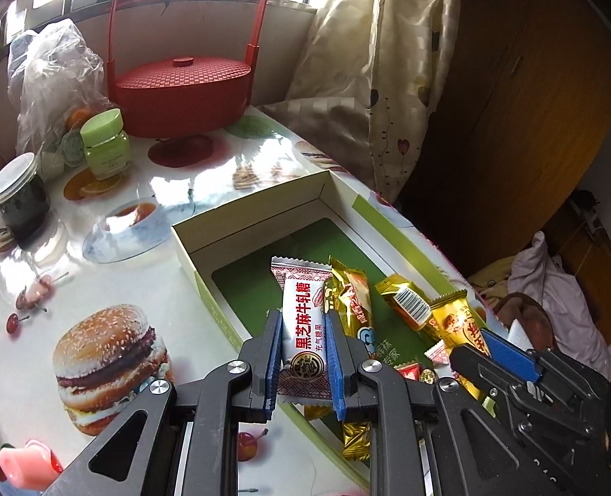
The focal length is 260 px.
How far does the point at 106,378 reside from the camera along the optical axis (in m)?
0.106

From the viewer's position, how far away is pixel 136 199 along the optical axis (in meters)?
0.199

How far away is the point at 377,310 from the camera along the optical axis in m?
0.185

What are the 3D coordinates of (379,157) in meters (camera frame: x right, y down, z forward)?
(0.174, -0.212, 0.549)

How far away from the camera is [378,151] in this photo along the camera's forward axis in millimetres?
544

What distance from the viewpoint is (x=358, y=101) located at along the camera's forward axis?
0.515 metres

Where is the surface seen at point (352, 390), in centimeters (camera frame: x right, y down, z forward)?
(1.5, 4.5, 7.1)

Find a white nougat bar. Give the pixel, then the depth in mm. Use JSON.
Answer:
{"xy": [303, 327], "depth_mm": 109}

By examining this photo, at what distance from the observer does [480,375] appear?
10.3 cm

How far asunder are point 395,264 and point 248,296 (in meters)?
0.125

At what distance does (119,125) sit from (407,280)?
0.309 meters

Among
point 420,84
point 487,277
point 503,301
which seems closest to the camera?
point 420,84

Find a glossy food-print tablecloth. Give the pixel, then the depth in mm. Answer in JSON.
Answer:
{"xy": [108, 265], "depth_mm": 152}

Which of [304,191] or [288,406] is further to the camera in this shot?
[304,191]

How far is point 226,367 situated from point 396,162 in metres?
0.604

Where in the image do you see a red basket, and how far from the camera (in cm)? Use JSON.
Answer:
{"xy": [187, 88], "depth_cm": 23.2}

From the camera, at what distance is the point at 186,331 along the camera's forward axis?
0.469 ft

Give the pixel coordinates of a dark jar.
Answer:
[19, 199]

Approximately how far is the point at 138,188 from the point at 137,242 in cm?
7.1

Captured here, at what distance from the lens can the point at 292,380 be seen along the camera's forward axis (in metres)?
0.098

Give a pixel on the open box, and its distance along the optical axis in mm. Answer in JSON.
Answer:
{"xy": [257, 208], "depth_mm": 193}

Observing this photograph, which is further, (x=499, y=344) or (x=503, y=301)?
(x=503, y=301)
